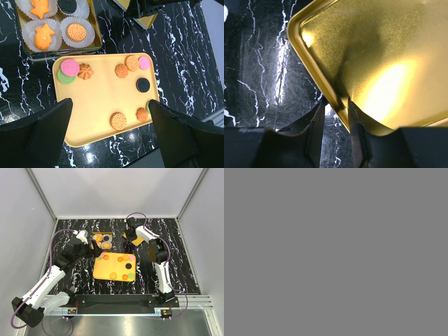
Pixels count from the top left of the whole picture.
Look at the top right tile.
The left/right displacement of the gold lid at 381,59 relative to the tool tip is 0.044 m right.
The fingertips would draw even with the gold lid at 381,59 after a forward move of 0.022 m.
